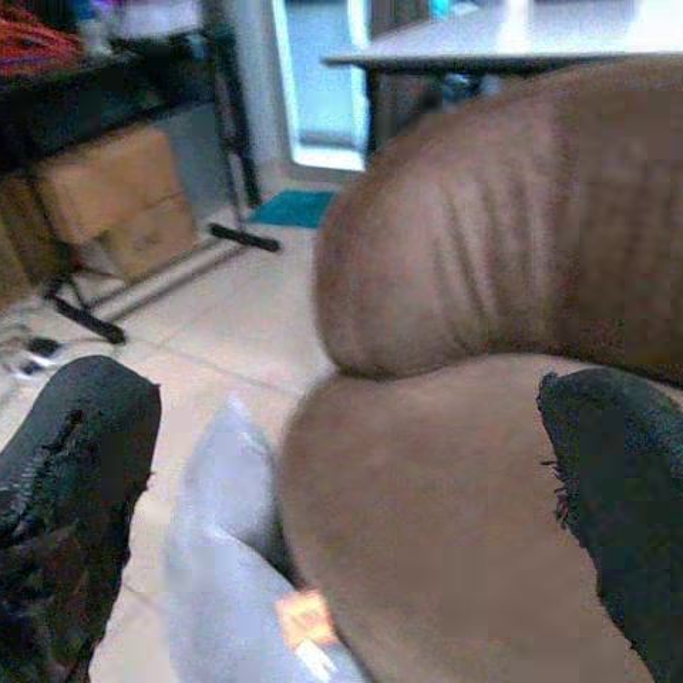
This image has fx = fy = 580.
**Question:** width of the orange tag near (303, 615)?
[A] 95 mm
[B] 46 mm
**Answer:** B

**Question:** In this picture, how far from the camera is the grey fabric near (225, 555)?
[A] 615 mm
[B] 1185 mm
[C] 2285 mm
[D] 4405 mm
**Answer:** A

